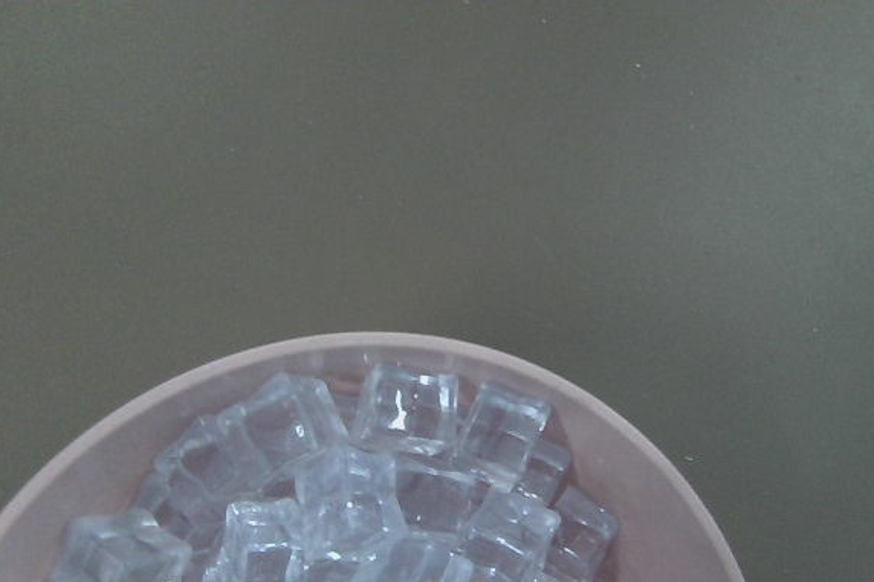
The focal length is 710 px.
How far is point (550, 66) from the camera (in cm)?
28.6
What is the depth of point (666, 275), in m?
0.29
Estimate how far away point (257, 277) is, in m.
0.26
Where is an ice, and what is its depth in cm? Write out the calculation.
Location: (506, 420)
Opposite edges: (482, 475), (518, 393)
Size in pixels = sqrt((518 - 482)^2 + (475 - 393)^2) = 90 px
True size ≈ 2.6 cm
Depth = focal length * true size / size in pixels = 710 * 2.6 / 90 = 20.5 cm
